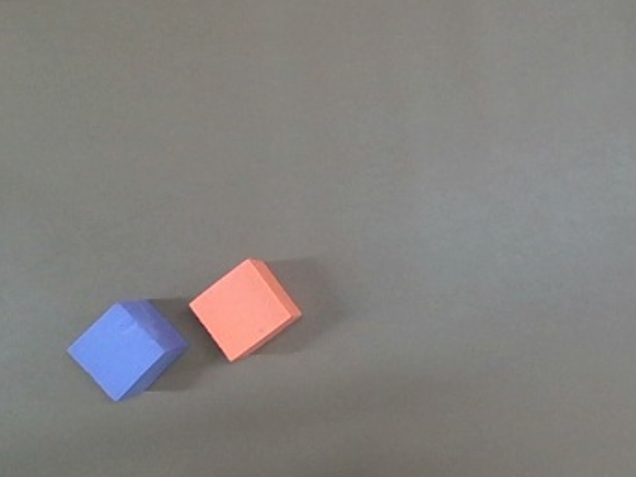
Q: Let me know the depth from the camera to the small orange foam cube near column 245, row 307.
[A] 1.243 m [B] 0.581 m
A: B
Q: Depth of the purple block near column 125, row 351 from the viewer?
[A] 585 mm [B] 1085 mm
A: A
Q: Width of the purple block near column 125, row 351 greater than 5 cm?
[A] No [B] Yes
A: B
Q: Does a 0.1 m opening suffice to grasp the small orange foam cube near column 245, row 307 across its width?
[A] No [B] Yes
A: B
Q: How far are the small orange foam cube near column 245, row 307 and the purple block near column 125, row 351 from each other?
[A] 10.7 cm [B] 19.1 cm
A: A
